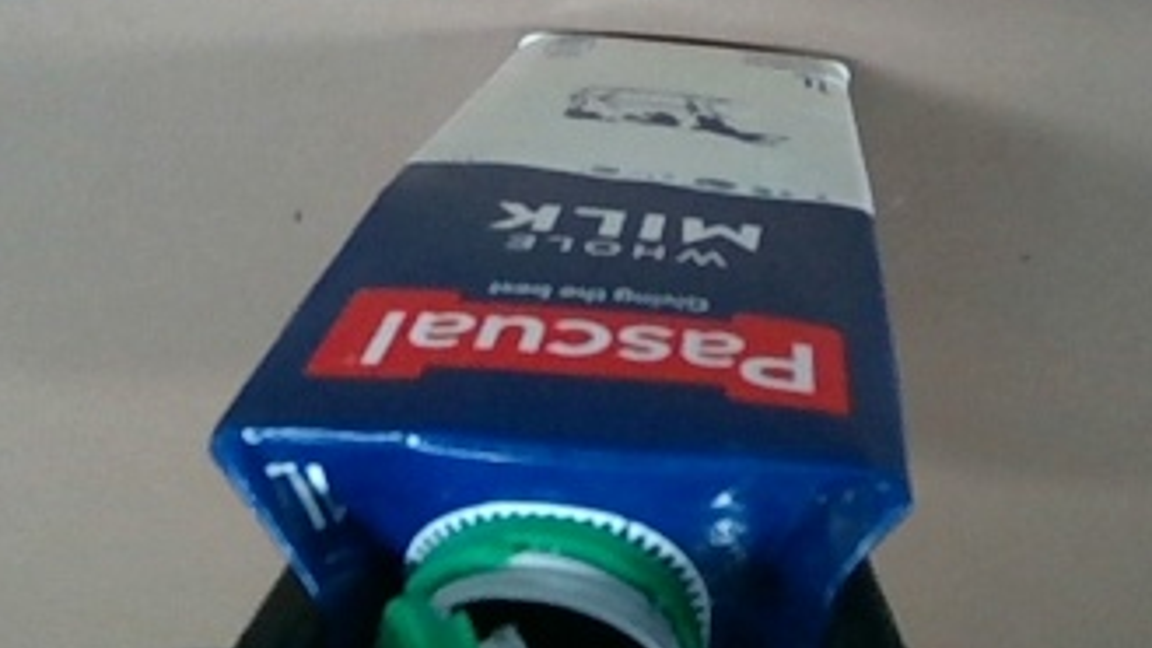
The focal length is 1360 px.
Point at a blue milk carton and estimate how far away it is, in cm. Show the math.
Pixel: (572, 422)
Opposite edges: (235, 482), (908, 489)
Apparent span = sqrt((908 - 235)^2 + (489 - 482)^2) = 673 px
Physical span: about 6.3 cm
Depth = focal length * physical span / apparent span = 1360 * 6.3 / 673 = 12.7 cm
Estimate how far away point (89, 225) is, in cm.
32.9
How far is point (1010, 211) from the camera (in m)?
0.322
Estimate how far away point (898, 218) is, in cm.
32.4
